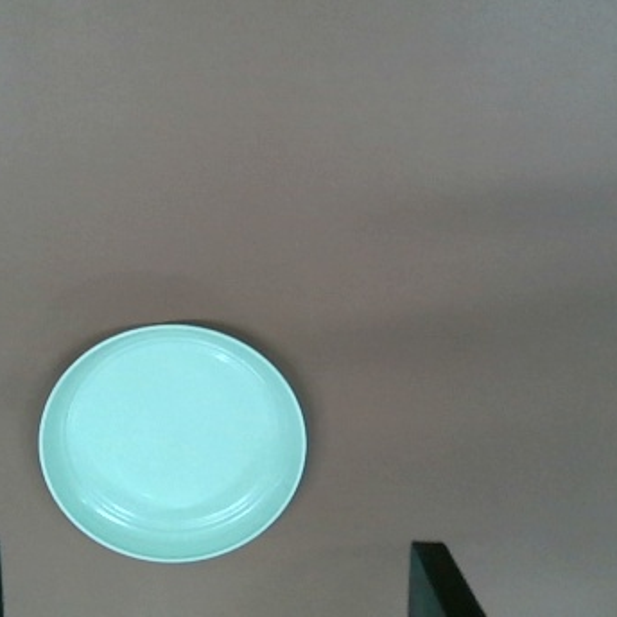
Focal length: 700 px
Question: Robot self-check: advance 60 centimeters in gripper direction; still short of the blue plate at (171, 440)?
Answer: no

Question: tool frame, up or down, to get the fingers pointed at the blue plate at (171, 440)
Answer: down

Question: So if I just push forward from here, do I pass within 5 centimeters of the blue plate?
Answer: no

